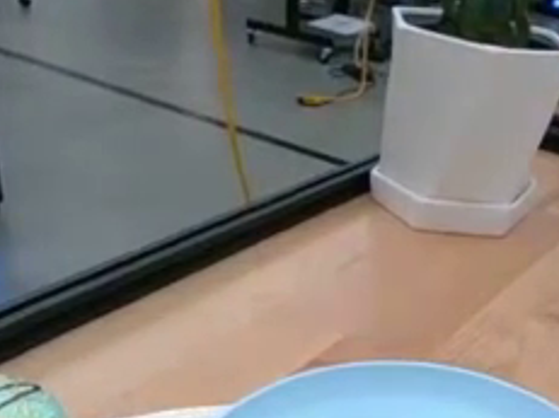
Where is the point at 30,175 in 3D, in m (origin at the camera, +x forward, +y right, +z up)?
(2.830, -0.786, 0.096)

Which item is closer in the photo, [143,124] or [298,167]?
[298,167]

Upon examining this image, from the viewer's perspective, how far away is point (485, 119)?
530 millimetres

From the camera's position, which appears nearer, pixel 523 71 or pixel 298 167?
pixel 523 71

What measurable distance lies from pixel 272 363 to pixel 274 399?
0.058m

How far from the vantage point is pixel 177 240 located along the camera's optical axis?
50.6 centimetres

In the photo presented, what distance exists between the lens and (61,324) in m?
0.441

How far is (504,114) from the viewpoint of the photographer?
1.734ft

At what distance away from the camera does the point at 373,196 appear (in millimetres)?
625

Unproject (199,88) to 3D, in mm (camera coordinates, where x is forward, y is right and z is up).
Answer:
(3884, -340, 545)

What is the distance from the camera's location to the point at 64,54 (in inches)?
167.48

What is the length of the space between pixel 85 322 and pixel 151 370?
0.193 feet

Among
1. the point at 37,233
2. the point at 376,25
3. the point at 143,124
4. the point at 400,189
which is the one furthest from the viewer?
the point at 376,25

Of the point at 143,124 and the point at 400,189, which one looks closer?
the point at 400,189

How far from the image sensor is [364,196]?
62.9 cm

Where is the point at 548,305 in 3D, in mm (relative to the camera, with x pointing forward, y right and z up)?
(477, 170, -60)

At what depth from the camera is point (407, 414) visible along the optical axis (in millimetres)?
366

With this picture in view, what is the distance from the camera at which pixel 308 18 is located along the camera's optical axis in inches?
188.11

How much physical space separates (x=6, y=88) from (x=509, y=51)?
3.439m

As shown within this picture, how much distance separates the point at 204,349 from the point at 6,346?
0.308 feet

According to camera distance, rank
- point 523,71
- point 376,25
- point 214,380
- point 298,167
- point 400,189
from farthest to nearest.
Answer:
point 376,25 > point 298,167 > point 400,189 > point 523,71 > point 214,380

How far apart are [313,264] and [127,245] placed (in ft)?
6.251

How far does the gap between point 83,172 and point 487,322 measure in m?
2.537
